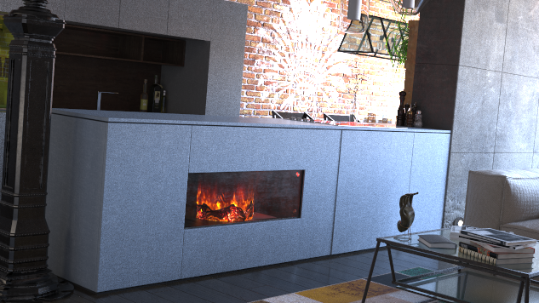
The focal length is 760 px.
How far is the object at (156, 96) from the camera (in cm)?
709.4
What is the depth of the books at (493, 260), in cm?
323.2
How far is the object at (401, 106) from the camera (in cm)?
589.6
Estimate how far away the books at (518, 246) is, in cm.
323.0
